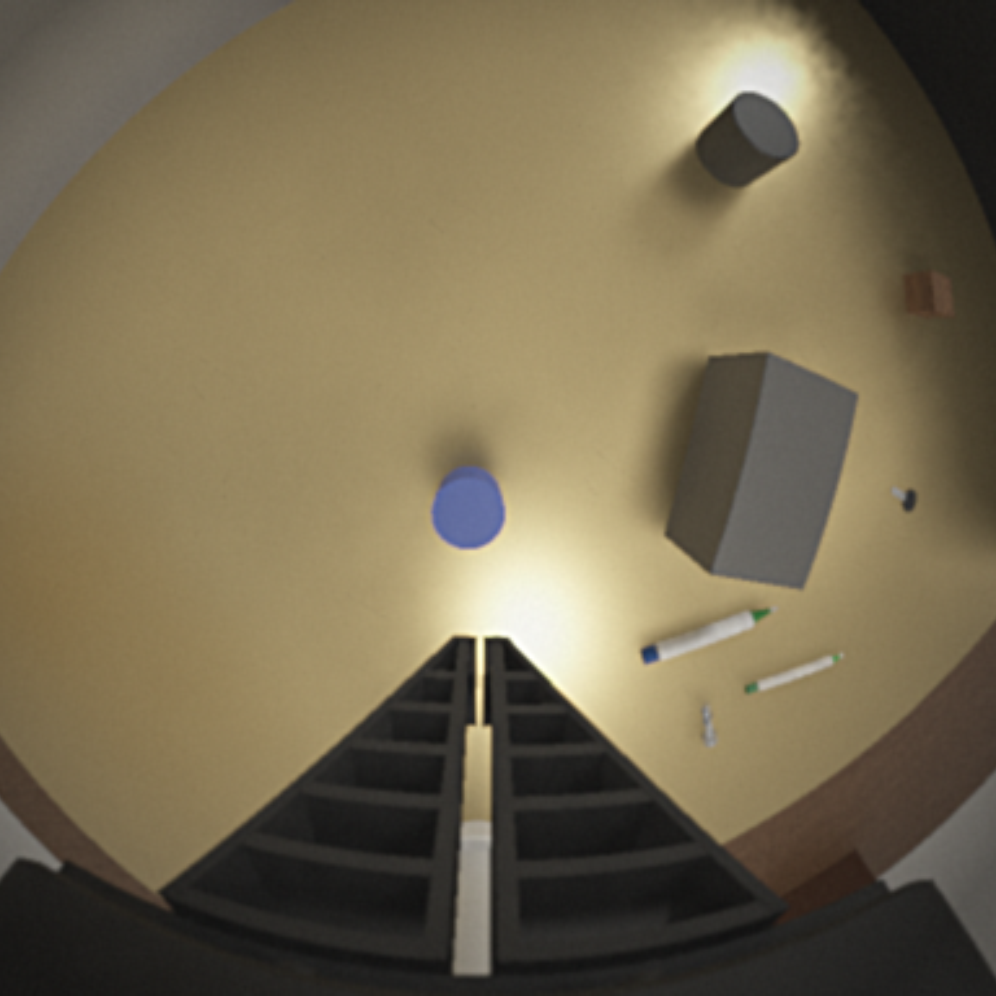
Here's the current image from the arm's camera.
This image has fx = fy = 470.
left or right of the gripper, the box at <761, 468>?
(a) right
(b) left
a
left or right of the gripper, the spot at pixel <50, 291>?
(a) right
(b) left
b
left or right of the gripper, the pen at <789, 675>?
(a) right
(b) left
a
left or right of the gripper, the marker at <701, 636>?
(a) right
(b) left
a
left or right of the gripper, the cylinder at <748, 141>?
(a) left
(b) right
b
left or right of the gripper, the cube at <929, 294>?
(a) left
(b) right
b
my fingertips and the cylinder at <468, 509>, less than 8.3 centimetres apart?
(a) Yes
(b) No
b
